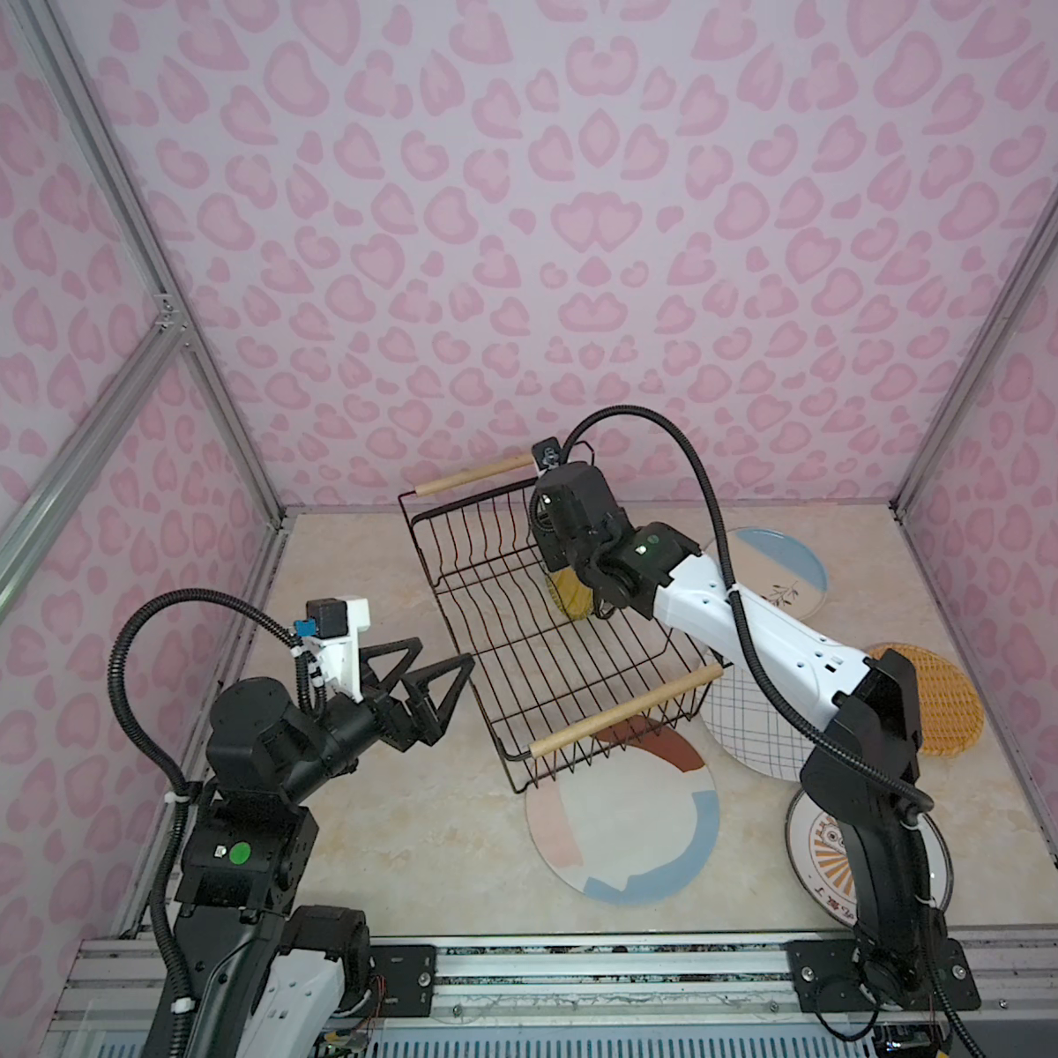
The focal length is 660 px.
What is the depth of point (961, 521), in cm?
111.4
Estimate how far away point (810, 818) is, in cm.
85.8
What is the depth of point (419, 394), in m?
1.08
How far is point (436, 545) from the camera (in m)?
1.04
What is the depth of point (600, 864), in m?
0.83
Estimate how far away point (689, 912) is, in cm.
79.9
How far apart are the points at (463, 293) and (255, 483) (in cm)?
52.6
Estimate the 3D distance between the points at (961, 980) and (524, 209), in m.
1.07
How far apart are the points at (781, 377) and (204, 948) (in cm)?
103.5
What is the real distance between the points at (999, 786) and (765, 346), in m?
0.71
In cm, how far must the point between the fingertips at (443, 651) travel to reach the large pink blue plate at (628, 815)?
38.4
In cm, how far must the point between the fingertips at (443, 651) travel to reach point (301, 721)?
16.4
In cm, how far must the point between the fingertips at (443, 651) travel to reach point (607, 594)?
17.8
